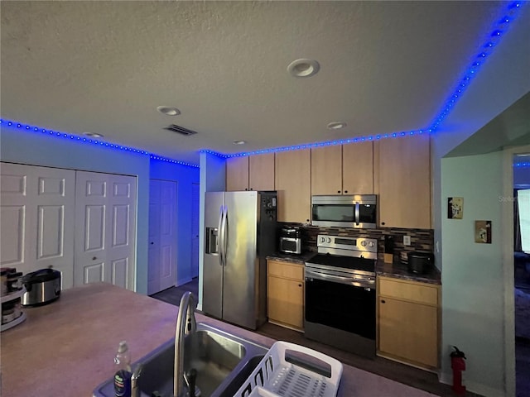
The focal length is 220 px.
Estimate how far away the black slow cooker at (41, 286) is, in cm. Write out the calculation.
Edges: (23, 284), (61, 284)
Real size ≈ 25.4 cm
Size in pixels = 61 − 23 = 38 px
Distance from the camera = focal length × real size / size in pixels = 220 × 25.4 / 38 = 147.1 cm
